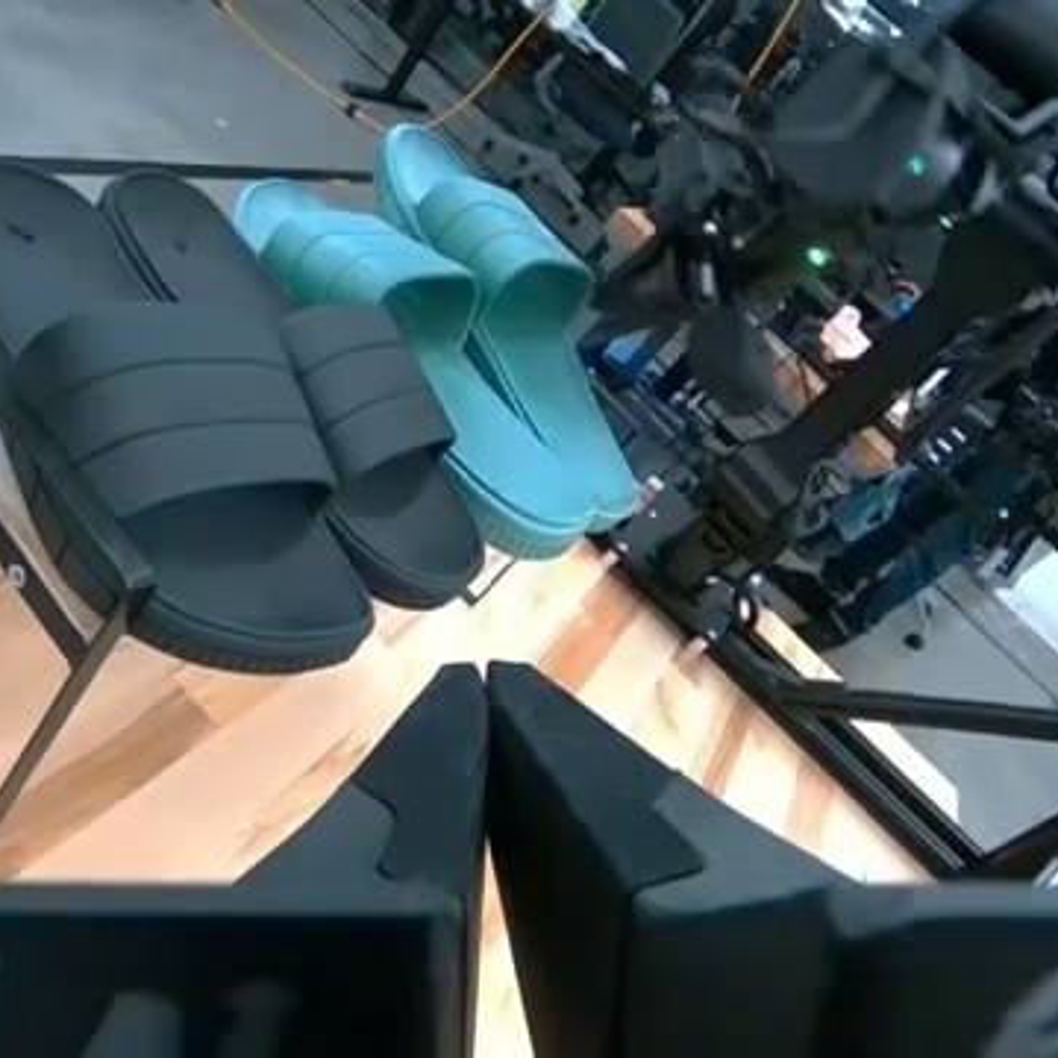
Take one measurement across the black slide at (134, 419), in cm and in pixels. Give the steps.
Real size ≈ 9.7 cm
Endpoints: (18, 472), (283, 352)
Size in the image = √((283 - 18)² + (472 - 352)²) = 291 px
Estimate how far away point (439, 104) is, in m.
4.699
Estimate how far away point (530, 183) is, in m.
4.589
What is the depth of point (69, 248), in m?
0.365
